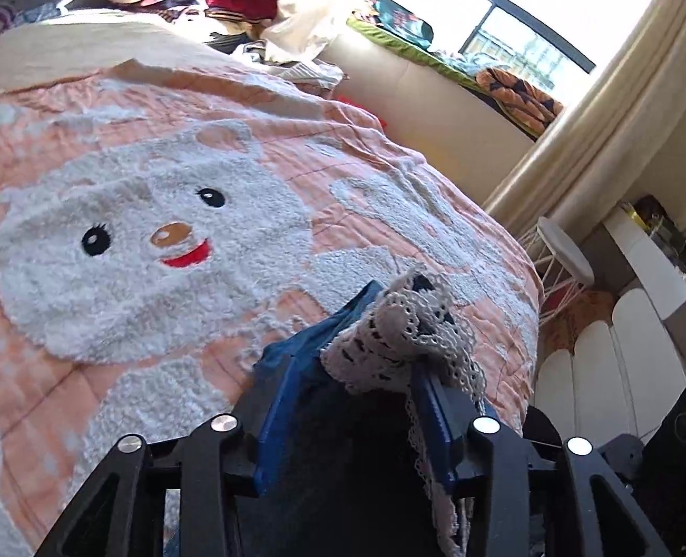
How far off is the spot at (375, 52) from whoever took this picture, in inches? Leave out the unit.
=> 58.6
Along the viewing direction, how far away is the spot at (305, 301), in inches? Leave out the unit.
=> 9.6
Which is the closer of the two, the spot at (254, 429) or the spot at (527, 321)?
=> spot at (254, 429)
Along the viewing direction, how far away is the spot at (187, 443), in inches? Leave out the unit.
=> 2.5
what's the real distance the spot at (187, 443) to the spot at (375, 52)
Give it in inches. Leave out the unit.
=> 76.5
